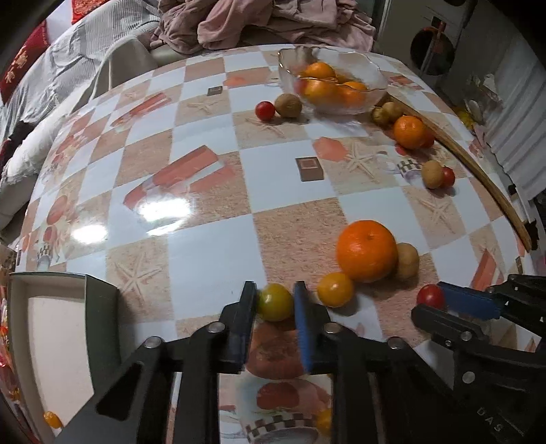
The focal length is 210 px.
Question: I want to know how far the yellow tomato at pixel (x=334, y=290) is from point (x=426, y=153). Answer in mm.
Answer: About 196 mm.

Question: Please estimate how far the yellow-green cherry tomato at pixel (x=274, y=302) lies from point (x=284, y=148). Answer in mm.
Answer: About 128 mm.

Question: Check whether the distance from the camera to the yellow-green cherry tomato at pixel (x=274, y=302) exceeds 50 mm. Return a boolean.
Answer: True

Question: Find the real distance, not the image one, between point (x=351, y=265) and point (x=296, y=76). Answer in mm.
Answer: About 177 mm.

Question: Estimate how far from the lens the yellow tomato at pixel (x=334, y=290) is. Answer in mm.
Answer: About 112 mm.

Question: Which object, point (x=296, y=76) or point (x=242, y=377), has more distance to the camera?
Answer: Point (x=296, y=76).

